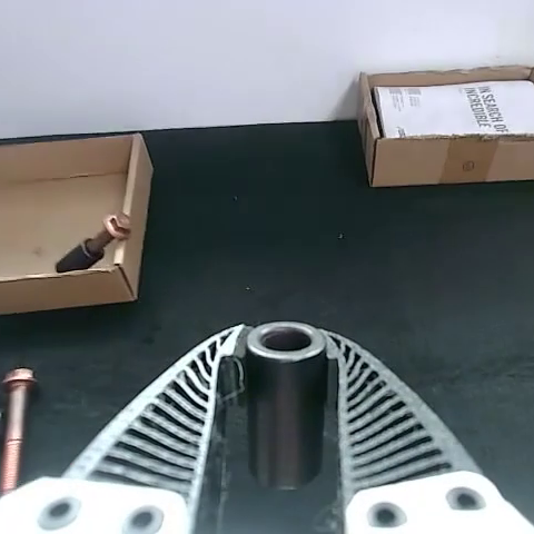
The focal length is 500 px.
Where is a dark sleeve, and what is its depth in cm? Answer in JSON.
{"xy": [283, 416], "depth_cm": 11.8}
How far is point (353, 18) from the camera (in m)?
0.442
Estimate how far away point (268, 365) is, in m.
0.113
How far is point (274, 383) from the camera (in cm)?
11.4
